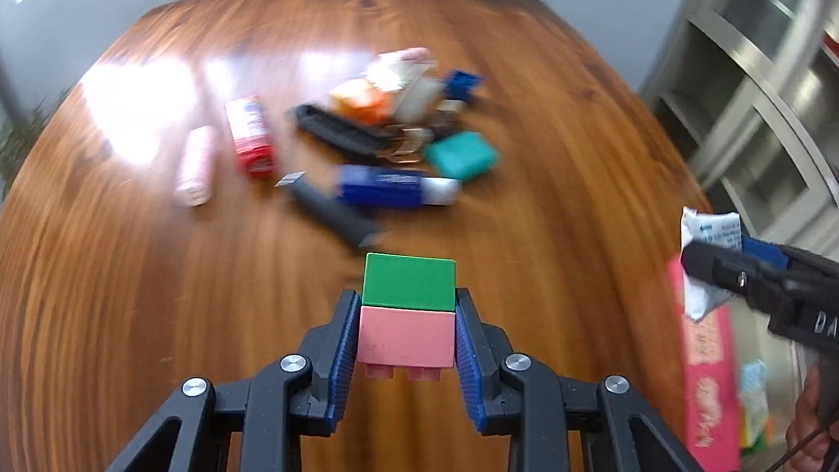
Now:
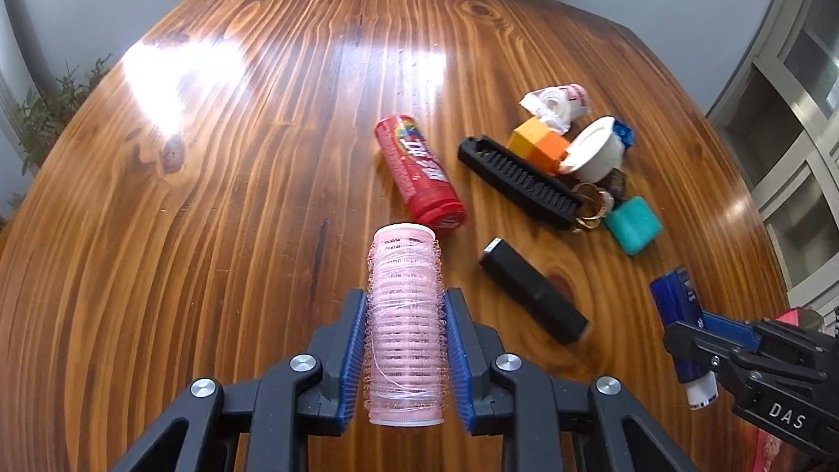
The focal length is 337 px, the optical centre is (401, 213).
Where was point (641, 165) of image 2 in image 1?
[497, 109]
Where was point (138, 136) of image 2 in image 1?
[86, 141]
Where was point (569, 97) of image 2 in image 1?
[404, 58]
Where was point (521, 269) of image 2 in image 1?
[317, 195]
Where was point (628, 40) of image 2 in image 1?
[533, 9]
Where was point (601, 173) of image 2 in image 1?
[417, 114]
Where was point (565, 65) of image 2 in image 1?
[440, 37]
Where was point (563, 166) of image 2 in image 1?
[378, 113]
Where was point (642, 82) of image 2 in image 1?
[532, 42]
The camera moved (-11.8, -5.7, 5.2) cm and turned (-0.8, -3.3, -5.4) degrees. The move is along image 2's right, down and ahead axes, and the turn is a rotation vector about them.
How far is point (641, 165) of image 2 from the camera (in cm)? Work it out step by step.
In image 1: (497, 109)
Lens distortion: too large to triangulate
Depth by eye ≈ 29.1 cm
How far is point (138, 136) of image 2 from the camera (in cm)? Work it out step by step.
In image 1: (86, 141)
Lens distortion: too large to triangulate
Depth by eye ≈ 24.7 cm
